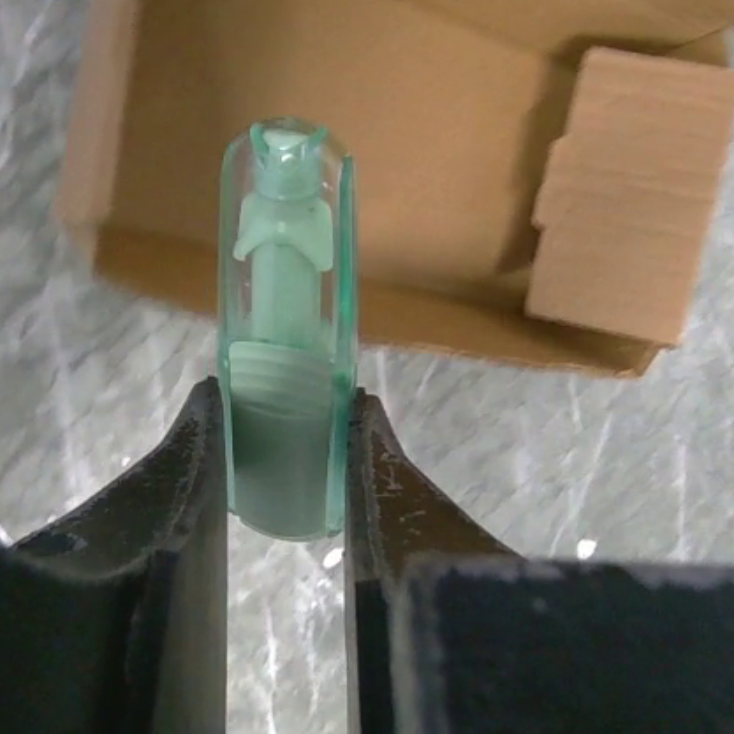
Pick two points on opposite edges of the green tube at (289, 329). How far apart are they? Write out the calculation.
Actual size ≈ 2.2 cm
Edge pixels: (220, 329), (354, 329)
Size in the image = 354 - 220 = 134 px
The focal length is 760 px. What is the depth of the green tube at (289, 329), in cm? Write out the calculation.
Depth = focal length × actual size / size in the image = 760 × 2.2 / 134 = 12.5 cm
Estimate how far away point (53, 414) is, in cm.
23.4
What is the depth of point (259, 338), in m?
0.12
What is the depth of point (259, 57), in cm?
22.0
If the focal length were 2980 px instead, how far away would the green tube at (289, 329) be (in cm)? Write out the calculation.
Depth = focal length × actual size / size in the image = 2980 × 2.2 / 134 = 48.9 cm
